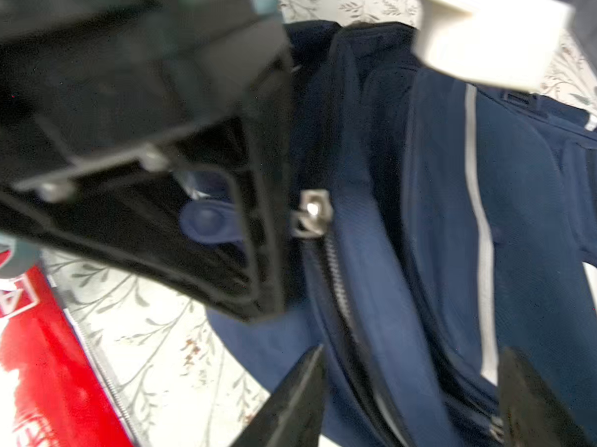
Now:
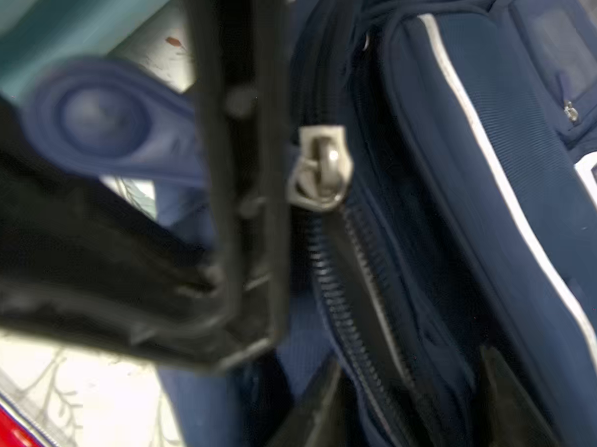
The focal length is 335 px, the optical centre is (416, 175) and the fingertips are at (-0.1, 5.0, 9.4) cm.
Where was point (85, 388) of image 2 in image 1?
[161, 392]
